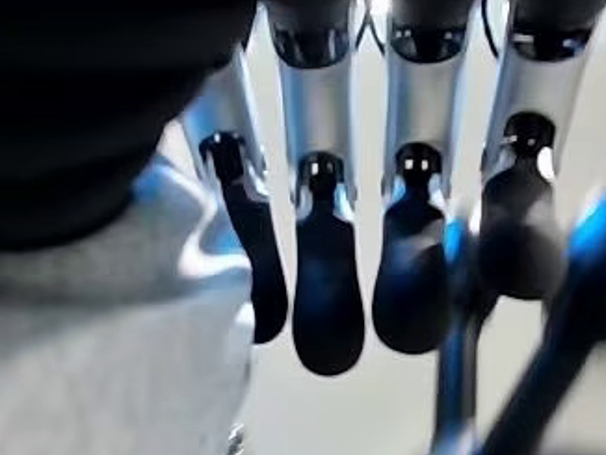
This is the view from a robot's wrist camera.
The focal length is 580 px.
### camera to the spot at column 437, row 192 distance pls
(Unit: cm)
roughly 12.7 centimetres

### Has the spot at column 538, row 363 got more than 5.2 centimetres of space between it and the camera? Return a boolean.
true

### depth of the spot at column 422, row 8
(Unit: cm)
roughly 10.1 centimetres

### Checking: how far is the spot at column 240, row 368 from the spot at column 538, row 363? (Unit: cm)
roughly 6.6 centimetres

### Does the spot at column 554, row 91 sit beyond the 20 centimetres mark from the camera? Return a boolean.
false

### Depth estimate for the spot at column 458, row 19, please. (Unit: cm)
roughly 10.8 centimetres

